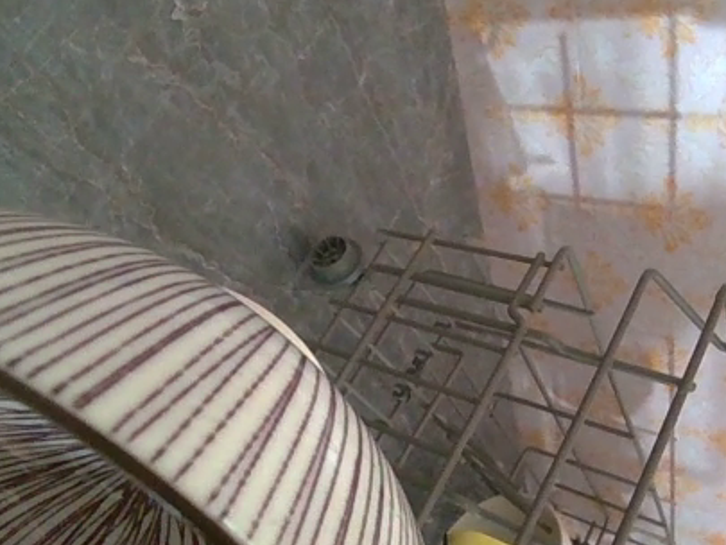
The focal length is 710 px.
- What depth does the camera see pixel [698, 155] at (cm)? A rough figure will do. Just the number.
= 46
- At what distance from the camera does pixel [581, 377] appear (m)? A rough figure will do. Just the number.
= 0.64
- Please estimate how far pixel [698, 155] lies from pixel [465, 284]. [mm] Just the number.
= 200
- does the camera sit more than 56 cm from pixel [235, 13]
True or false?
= False.
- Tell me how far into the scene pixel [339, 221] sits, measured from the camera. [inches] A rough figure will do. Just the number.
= 18
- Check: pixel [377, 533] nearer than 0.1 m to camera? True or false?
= True.
